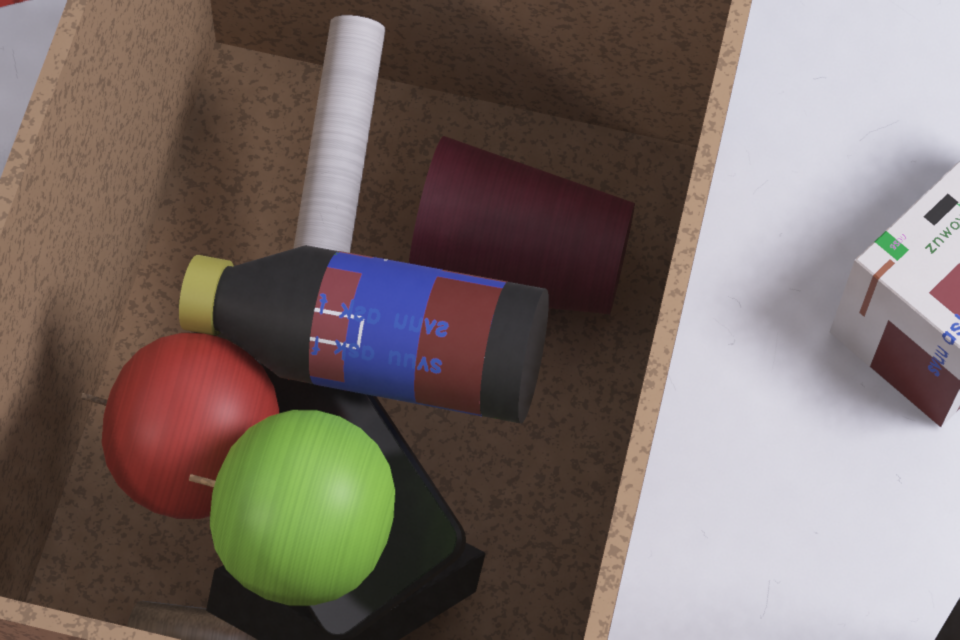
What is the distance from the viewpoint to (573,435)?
3.659ft

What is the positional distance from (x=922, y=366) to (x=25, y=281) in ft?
1.32

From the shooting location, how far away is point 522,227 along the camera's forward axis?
108.3 cm

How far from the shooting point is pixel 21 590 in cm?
106.2

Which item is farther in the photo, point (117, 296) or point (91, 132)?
point (117, 296)

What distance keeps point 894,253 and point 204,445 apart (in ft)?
1.10

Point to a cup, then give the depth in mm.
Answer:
[521, 227], 1083 mm

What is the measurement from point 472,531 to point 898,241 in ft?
0.75

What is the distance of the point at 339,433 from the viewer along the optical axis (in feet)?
2.94

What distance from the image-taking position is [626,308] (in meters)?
1.14

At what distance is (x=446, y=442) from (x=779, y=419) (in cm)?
15.4

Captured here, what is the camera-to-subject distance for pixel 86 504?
3.592ft

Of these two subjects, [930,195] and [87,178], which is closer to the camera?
[87,178]

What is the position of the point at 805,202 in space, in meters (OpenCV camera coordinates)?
(0.156, -0.056, 1.175)

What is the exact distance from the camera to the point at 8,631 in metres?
0.85

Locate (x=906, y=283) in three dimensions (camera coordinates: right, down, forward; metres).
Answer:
(0.187, -0.016, 1.073)

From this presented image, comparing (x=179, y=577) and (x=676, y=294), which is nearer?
(x=676, y=294)

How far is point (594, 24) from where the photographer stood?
1.11m
